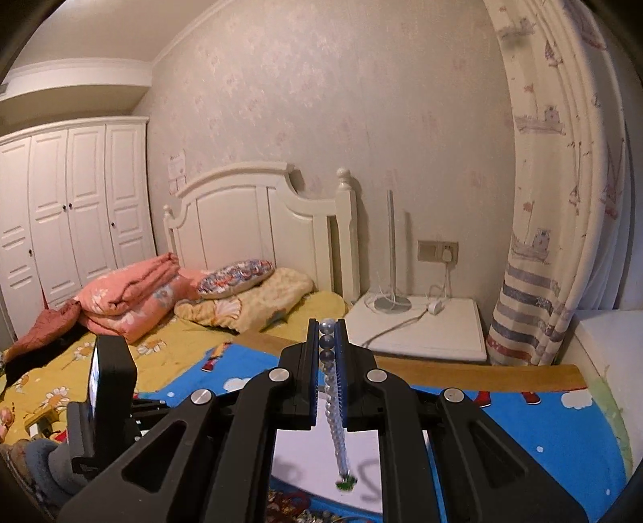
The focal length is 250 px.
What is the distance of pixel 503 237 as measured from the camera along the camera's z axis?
0.808 metres

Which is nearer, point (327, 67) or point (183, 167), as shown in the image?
point (327, 67)

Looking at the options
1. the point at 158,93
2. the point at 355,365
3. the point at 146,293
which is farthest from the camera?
the point at 158,93

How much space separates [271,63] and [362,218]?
1.025m

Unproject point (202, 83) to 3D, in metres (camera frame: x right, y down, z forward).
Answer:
(-0.868, -1.313, 1.261)

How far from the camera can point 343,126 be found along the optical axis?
3.219ft

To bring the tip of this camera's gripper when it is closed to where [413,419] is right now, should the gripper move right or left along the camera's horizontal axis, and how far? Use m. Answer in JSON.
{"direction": "right", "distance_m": 0.022}

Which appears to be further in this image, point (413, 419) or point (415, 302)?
point (415, 302)

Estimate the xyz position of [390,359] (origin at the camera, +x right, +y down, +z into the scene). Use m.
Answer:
(0.134, 0.185, 0.455)

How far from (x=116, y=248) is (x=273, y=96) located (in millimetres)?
1818

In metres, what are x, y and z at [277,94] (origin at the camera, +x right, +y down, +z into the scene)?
(-0.242, -0.900, 1.063)

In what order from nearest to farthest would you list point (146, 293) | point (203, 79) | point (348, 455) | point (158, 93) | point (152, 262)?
1. point (348, 455)
2. point (146, 293)
3. point (152, 262)
4. point (203, 79)
5. point (158, 93)

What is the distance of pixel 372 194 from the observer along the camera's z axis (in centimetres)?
102.1

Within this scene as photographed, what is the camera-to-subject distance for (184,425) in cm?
4.9

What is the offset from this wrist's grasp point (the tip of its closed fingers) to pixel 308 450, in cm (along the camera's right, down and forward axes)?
(-2.2, 21.4, 14.0)

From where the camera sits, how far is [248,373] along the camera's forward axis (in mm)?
436

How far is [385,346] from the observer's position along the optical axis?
0.723m

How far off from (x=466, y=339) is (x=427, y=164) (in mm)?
675

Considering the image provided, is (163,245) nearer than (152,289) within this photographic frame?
No

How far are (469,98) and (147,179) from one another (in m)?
2.546

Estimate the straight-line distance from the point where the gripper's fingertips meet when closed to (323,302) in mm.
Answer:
952

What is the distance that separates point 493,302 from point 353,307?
2.087 feet

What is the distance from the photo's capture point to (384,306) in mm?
957

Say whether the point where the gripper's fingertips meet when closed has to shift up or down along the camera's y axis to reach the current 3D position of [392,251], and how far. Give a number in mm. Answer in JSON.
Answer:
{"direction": "up", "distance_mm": 93}

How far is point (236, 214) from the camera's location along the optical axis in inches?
52.48

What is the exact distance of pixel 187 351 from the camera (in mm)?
791

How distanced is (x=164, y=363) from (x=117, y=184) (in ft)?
6.158
